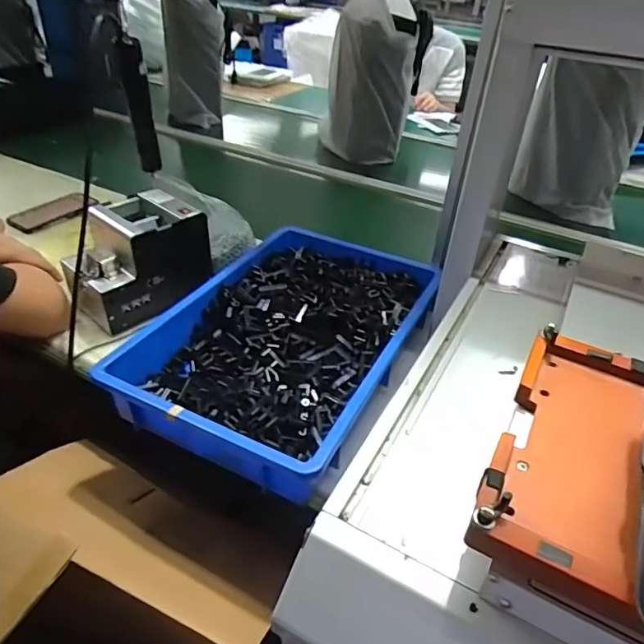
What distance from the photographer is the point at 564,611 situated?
305mm

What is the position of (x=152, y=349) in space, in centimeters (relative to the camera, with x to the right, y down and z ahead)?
(-21.5, 3.4, 64.7)

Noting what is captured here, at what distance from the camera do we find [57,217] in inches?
42.99

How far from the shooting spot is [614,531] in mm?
308

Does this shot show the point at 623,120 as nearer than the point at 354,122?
Yes

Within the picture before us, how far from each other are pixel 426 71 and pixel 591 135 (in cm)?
117.9

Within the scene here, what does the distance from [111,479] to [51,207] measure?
2.278ft

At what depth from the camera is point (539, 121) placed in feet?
3.821

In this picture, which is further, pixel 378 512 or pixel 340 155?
pixel 340 155

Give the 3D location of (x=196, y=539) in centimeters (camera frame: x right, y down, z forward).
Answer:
(-15.2, 26.3, 61.9)

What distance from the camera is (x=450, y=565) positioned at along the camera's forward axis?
0.341 meters

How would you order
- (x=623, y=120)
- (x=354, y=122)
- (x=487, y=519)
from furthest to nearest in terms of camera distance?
(x=354, y=122), (x=623, y=120), (x=487, y=519)

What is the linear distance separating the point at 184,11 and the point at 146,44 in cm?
84.5

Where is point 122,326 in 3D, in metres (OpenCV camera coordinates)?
(-0.298, 0.007, 0.761)

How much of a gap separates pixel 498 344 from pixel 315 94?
1.959 m

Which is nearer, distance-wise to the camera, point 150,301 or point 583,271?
point 583,271

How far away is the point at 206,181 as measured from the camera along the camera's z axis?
1.441 m

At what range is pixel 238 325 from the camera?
69.1 cm

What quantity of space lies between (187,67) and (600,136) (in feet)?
3.864

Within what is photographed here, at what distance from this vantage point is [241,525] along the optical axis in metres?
0.617

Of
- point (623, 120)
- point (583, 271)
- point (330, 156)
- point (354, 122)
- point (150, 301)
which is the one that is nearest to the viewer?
point (583, 271)

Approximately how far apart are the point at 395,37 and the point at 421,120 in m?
0.608

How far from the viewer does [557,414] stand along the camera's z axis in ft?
1.260
